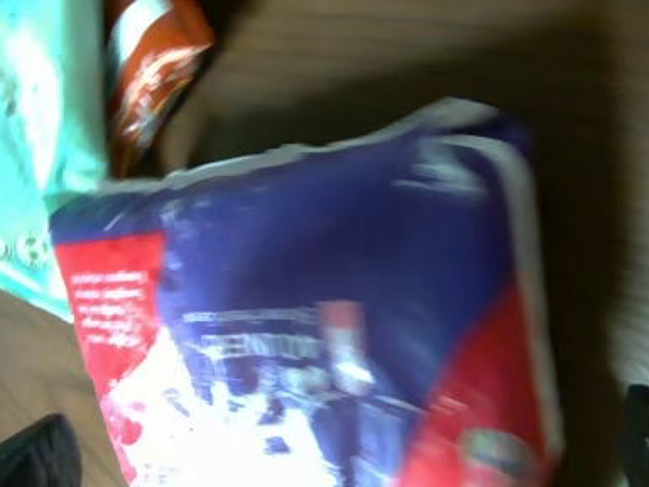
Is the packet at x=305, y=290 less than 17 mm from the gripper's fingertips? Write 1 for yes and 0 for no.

0

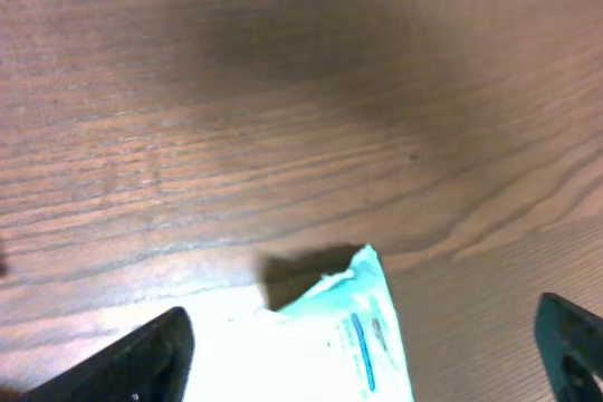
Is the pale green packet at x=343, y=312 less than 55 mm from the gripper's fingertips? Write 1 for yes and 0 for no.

0

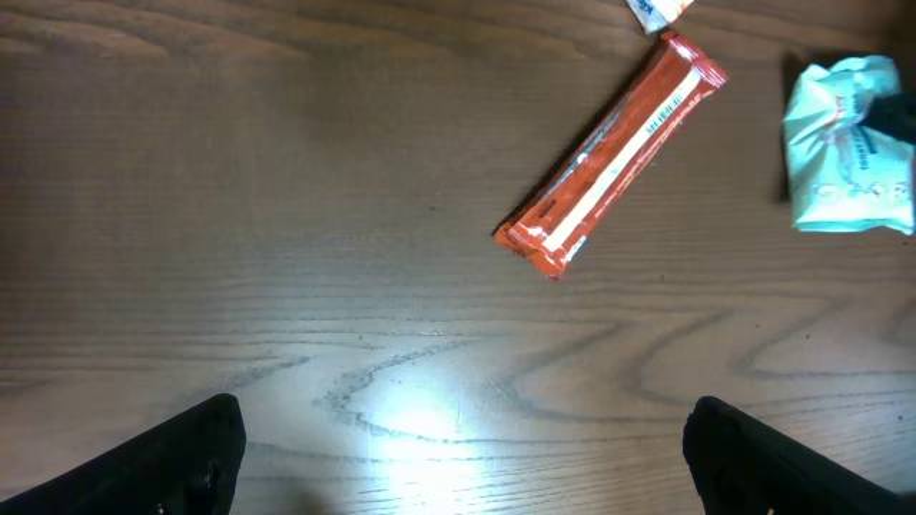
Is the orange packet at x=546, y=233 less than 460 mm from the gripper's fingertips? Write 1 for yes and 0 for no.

1

